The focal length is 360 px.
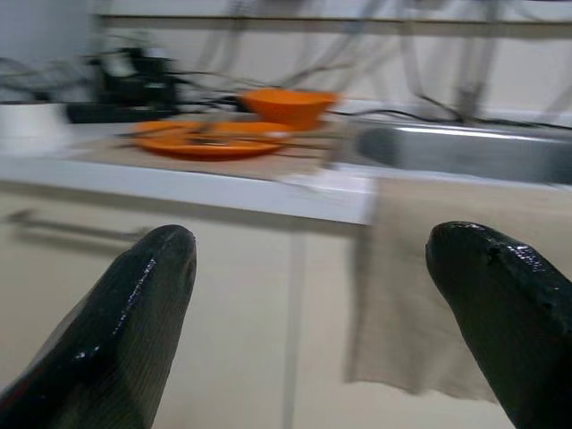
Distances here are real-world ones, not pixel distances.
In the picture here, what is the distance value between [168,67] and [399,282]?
0.735m

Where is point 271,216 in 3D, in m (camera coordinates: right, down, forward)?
(-0.018, 0.005, 0.392)

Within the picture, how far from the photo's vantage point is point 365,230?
362 mm

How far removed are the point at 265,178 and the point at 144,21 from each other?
0.748 meters

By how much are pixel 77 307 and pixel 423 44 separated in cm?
87.6

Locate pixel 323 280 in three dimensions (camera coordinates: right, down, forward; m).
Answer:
(0.042, 0.079, 0.413)

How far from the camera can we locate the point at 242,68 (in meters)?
0.869

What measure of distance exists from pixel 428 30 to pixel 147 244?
2.818ft

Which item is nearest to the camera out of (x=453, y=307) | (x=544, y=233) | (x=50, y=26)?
(x=453, y=307)

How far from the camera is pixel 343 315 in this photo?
427 millimetres

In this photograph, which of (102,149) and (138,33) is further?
(138,33)

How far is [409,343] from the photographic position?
0.402 m

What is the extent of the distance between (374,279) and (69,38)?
889mm

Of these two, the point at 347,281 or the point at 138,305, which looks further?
the point at 347,281

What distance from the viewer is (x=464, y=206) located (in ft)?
1.067

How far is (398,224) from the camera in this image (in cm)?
34.2

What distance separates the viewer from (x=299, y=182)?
1.176 feet

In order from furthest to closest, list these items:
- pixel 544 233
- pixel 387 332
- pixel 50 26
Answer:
pixel 50 26 > pixel 387 332 > pixel 544 233

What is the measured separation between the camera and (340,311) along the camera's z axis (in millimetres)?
425

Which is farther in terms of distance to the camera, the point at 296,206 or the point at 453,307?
the point at 296,206

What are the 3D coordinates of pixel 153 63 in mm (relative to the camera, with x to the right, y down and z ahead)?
(-306, -337, 807)

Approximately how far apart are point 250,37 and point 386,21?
1.012 feet

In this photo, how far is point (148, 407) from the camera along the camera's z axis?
0.070 metres
